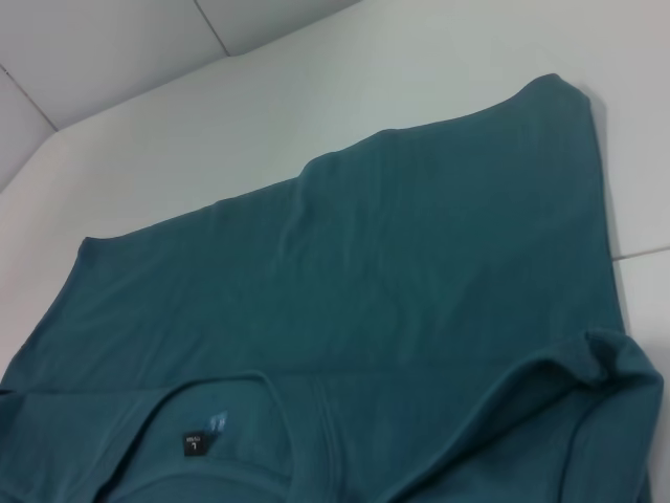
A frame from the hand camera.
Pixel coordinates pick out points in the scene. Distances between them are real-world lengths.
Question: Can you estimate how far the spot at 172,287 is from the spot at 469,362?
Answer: 11.9 in

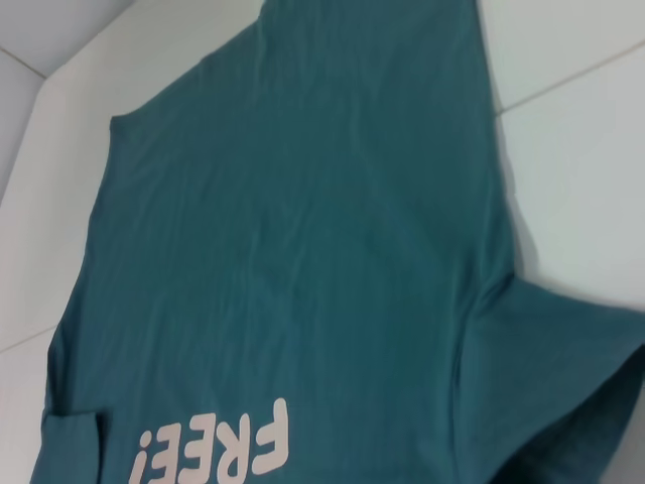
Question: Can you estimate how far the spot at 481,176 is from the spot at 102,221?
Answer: 20.1 in

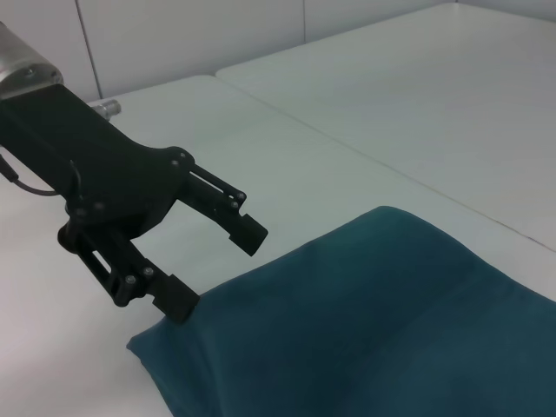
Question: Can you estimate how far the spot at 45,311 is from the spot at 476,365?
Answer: 12.9 in

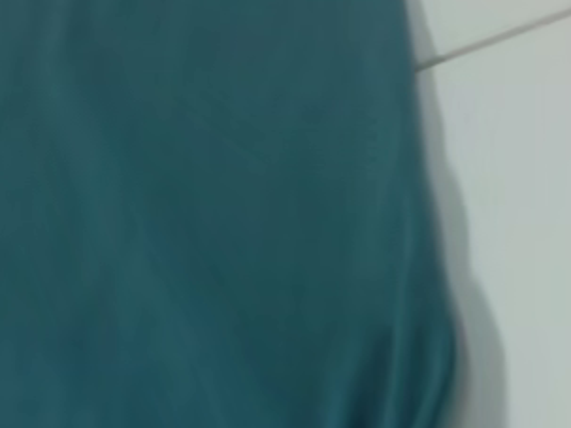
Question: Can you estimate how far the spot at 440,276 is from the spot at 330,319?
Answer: 1.1 in

